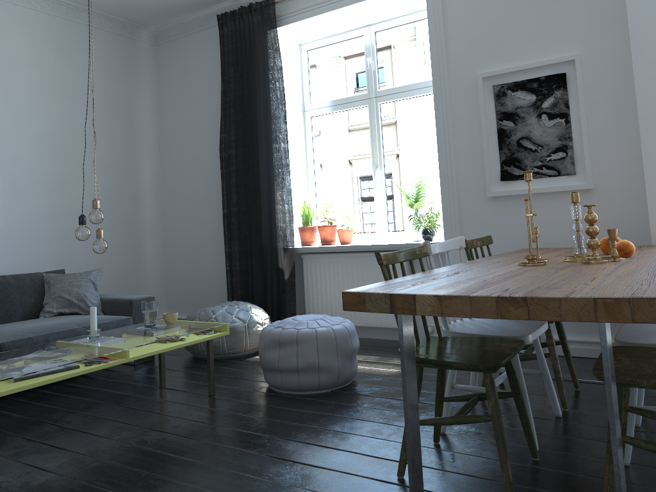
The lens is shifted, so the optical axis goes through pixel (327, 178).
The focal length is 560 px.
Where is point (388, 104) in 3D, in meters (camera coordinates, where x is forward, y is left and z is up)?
(5.04, -0.54, 0.66)

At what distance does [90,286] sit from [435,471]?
3.19m

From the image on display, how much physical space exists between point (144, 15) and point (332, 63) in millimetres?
1908

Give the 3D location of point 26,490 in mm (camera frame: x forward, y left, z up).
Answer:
(2135, 1141, -1180)

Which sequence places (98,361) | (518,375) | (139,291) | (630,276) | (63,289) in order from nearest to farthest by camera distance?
(630,276) < (518,375) < (98,361) < (63,289) < (139,291)

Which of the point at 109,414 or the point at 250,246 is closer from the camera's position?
the point at 109,414

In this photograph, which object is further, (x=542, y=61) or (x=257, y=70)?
(x=257, y=70)

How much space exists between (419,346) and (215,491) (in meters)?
0.92

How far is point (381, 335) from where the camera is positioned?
4.57 m

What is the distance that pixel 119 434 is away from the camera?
8.86ft

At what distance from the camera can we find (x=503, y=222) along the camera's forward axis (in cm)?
395

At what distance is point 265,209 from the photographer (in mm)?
4947

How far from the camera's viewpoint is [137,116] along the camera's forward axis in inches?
228

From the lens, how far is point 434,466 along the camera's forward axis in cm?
215

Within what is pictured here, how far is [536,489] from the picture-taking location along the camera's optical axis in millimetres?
1914

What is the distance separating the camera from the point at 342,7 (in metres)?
4.74

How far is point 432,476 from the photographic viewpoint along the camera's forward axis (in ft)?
6.76

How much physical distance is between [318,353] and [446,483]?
1.27m

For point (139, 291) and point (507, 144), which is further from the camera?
point (139, 291)

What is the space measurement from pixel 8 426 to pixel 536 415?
2.64 meters

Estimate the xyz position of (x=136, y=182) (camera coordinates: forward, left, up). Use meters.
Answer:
(5.69, 1.93, -0.04)

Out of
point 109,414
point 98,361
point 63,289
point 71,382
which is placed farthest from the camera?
point 63,289

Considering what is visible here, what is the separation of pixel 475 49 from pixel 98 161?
357 centimetres
